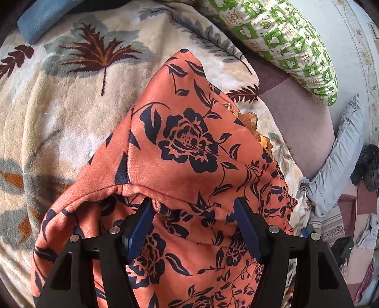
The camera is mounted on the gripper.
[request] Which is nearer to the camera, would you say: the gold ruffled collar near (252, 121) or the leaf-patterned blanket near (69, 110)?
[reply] the leaf-patterned blanket
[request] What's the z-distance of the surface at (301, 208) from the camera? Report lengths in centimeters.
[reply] 46.2 centimeters
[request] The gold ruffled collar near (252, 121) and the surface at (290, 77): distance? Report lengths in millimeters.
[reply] 238 millimeters
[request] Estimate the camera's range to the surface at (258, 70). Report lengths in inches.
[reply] 13.5 inches
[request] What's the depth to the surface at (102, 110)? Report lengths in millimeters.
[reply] 127 millimeters
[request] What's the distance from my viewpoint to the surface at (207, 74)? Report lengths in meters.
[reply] 0.234 meters
